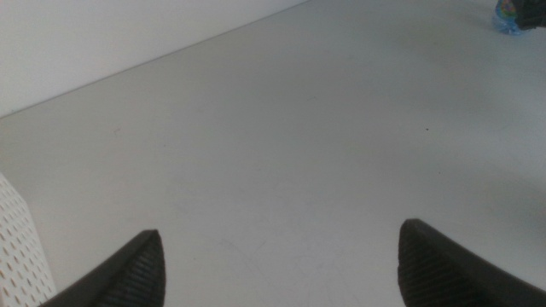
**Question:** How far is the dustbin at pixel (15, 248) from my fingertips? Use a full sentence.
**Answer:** Distance from the claw tips to the dustbin at pixel (15, 248) is estimated at 35.1 centimeters.

